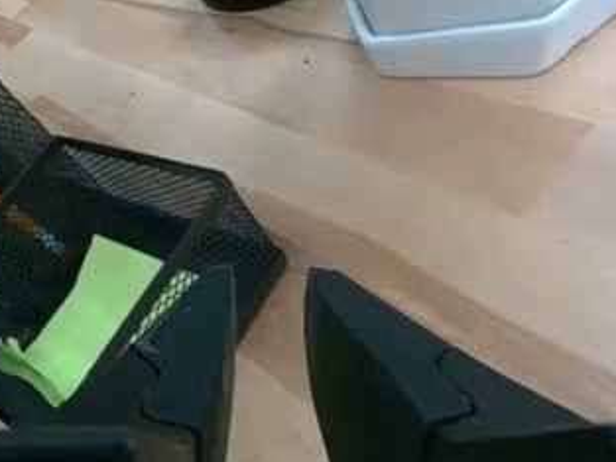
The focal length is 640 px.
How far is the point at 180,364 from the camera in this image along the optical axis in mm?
71

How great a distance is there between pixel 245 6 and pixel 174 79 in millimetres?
58

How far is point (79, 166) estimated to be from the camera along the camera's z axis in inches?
10.28

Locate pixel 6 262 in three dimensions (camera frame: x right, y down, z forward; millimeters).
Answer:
(-124, 13, 251)

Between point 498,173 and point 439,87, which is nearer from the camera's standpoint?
point 498,173

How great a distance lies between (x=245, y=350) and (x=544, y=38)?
15.1 cm

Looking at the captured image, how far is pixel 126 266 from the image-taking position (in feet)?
0.852

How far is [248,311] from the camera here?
0.226 meters

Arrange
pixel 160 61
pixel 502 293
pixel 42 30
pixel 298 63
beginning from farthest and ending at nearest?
pixel 42 30
pixel 160 61
pixel 298 63
pixel 502 293

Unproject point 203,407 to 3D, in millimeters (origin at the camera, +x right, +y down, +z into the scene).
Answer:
(-10, 17, 63)

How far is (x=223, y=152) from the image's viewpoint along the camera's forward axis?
0.293 meters

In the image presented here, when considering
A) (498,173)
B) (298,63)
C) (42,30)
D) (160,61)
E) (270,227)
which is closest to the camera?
(498,173)

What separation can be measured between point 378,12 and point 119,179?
120 millimetres

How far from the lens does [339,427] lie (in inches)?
3.57

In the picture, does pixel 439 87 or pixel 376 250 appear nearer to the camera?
pixel 376 250

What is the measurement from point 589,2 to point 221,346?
21.3cm

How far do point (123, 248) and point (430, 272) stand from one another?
12.7 centimetres

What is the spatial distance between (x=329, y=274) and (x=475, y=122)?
159 mm

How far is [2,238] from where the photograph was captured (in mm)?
247

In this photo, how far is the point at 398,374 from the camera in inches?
2.87

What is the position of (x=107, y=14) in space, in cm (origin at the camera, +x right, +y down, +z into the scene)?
(-14.1, -15.3, 43.0)

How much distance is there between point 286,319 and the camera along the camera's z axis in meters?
0.226

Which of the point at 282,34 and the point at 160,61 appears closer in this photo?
the point at 282,34
